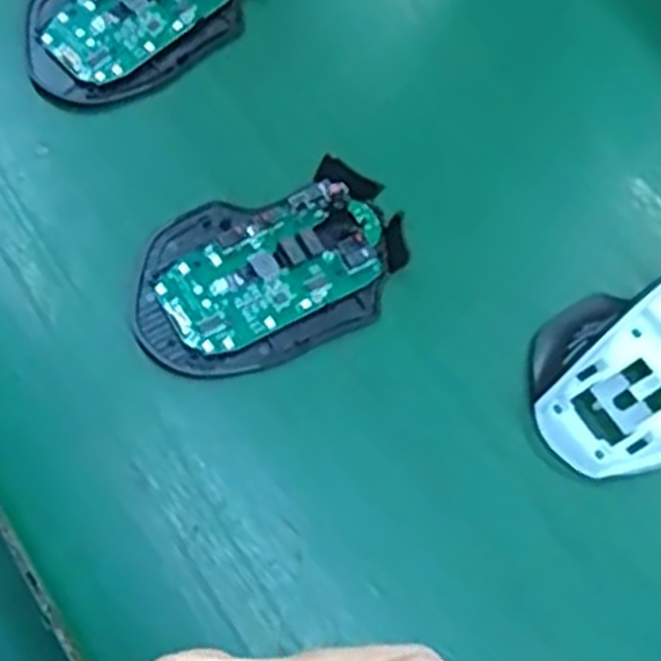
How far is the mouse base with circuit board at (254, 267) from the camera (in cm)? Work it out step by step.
Edge pixels: (133, 328), (402, 220)
Actual size ≈ 11.9 cm
Apparent size = √((402 − 133)² + (328 − 220)²) = 290 px
Focal length ≈ 920 px
Depth = focal length × actual size / apparent size = 920 × 11.9 / 290 = 37.8 cm
